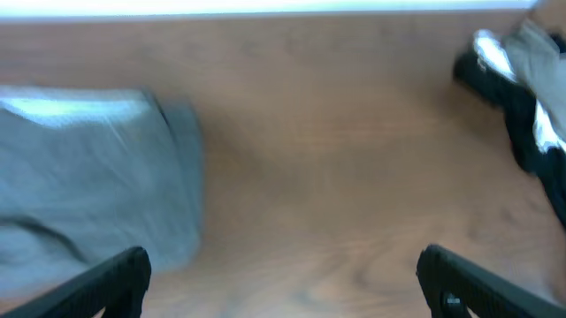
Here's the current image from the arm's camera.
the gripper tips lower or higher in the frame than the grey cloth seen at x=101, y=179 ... lower
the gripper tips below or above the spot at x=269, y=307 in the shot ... above
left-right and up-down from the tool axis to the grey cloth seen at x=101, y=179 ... left 249 mm, down 123 mm
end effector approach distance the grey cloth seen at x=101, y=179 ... 262 mm
